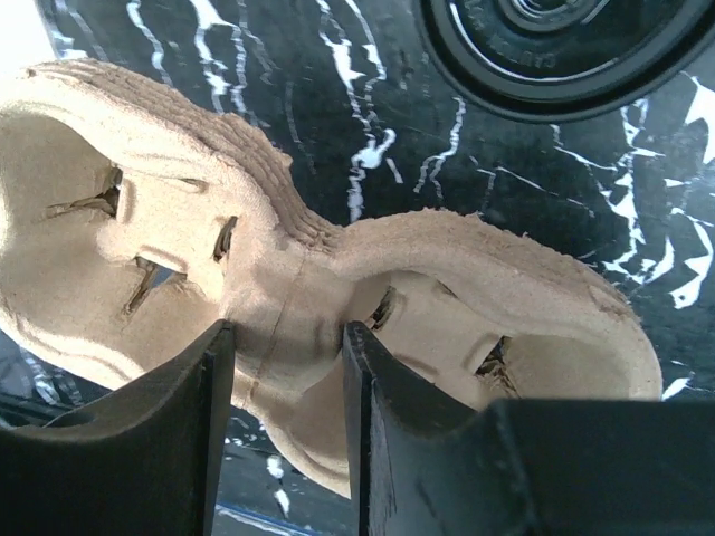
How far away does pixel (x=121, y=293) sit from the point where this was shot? Approx. 17.8 cm.
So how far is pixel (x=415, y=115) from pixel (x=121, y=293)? Approx. 13.4 cm.
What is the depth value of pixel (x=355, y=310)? Approx. 14.9 cm.
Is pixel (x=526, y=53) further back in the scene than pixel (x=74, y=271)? No.
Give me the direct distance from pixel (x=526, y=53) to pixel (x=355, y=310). Approx. 9.1 cm.
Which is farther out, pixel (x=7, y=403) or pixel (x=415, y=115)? Pixel (x=7, y=403).
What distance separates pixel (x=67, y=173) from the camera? Approx. 15.2 cm.
